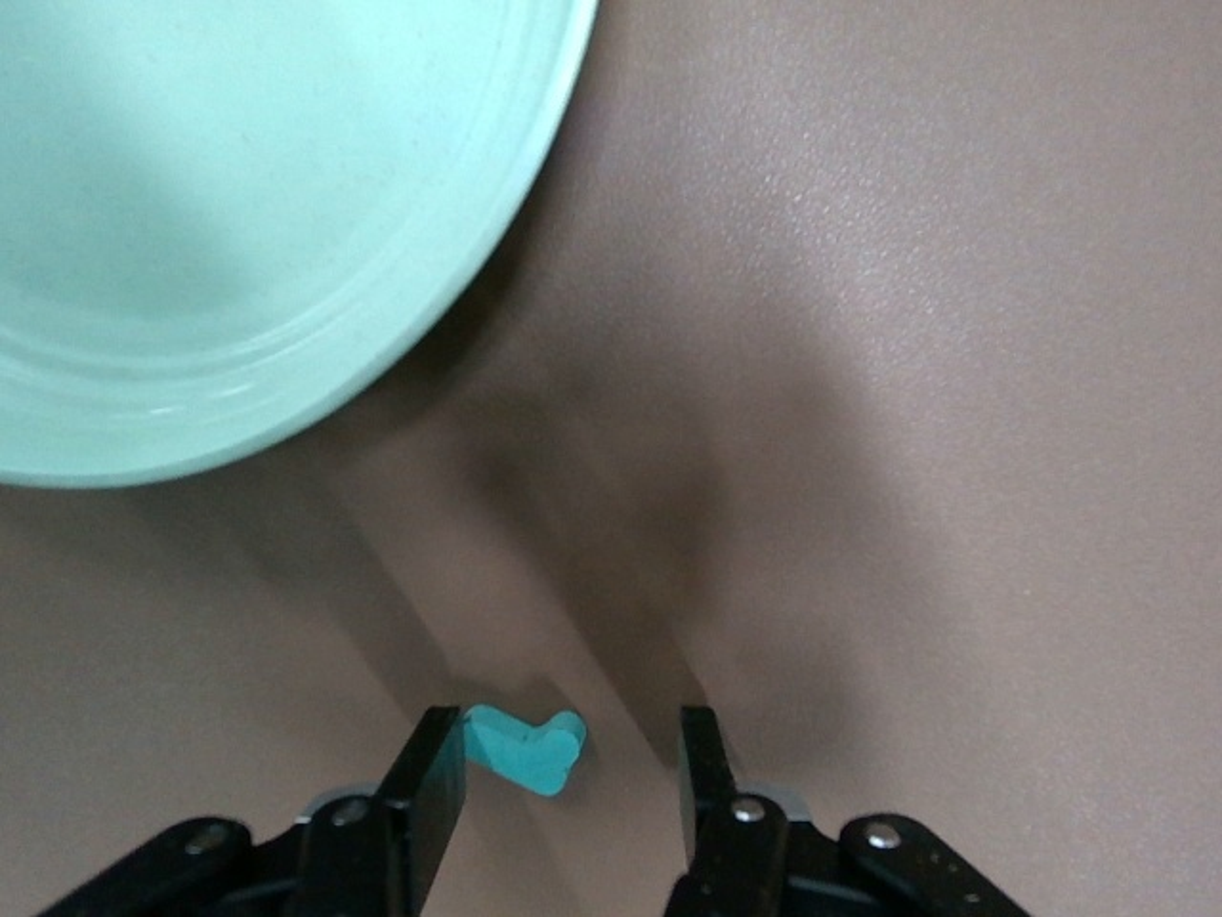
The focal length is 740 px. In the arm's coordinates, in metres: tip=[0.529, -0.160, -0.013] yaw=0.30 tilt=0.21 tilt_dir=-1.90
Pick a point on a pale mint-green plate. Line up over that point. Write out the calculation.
Pale mint-green plate: pixel (256, 190)
Going straight down, the gripper lands at: (570, 746)
Error right in the image ≈ -0.054 m
Error up in the image ≈ 0.118 m
Image right, in the arm's axes = (cos(yaw), sin(yaw)) = (cos(0.30), sin(0.30)) = (0.955, 0.296)
Image up, in the arm's axes = (-sin(yaw), cos(yaw)) = (-0.296, 0.955)
Move = error right × image right + error up × image up = -0.054 × (0.955, 0.296) + 0.118 × (-0.296, 0.955) = (-0.086, 0.097) m
Goal = tip + move = (0.529, -0.160) + (-0.086, 0.097) = (0.443, -0.063) m
Length of the move = √((-0.086)² + 0.097²) = 0.130 m
Lined up before the move (within 0.02 m)? 0.130 ≥ 0.02, so no
